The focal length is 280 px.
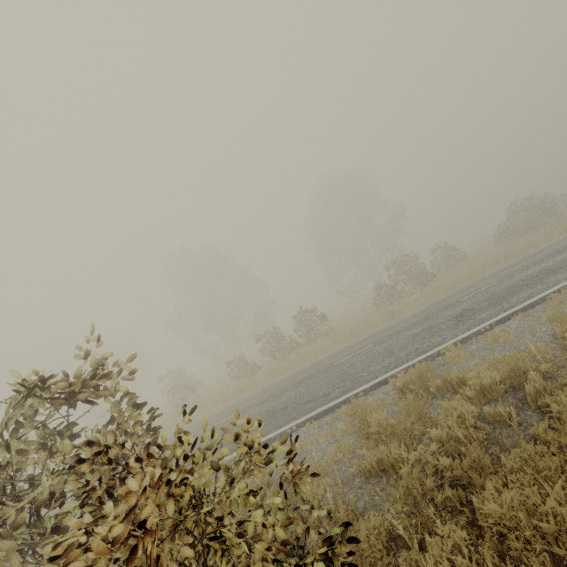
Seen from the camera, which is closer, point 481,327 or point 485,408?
point 485,408

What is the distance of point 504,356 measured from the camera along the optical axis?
5703 millimetres

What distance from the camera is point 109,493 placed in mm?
2033

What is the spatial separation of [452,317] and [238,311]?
33.8 m

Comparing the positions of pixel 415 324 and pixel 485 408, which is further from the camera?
pixel 415 324

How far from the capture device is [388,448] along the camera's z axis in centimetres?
434

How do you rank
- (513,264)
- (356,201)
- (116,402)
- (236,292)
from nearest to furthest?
(116,402), (513,264), (356,201), (236,292)

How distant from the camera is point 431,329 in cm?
956

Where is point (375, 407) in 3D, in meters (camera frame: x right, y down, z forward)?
(1.70, 2.30, 5.27)

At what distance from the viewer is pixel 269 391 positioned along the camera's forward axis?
476 inches

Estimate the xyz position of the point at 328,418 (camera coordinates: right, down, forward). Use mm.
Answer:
(1109, 3349, 7027)

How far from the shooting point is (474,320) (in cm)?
849

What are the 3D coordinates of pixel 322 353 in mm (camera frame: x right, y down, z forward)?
(2288, 4128, 16828)

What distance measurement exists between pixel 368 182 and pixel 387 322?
2966cm

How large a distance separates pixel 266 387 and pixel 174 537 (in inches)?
497

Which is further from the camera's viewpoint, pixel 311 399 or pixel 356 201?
pixel 356 201

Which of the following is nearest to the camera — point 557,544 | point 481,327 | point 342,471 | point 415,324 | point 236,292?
point 557,544

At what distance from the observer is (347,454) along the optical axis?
16.8 feet
